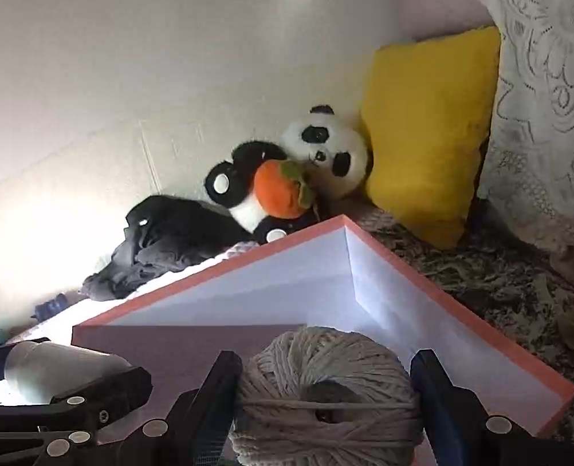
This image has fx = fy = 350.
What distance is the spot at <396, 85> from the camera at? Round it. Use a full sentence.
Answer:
The distance from the camera to the spot at <396, 85> is 0.58 meters.
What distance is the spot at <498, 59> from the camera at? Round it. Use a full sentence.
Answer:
The distance from the camera to the spot at <498, 59> is 0.38 meters.
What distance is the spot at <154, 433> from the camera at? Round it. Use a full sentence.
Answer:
The distance from the camera to the spot at <154, 433> is 0.07 meters.
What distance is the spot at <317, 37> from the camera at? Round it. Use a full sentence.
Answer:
The distance from the camera to the spot at <317, 37> is 0.67 meters.
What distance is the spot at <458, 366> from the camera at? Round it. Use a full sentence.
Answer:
The distance from the camera to the spot at <458, 366> is 0.25 meters.
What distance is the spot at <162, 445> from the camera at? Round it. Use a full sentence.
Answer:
The distance from the camera to the spot at <162, 445> is 0.07 meters.
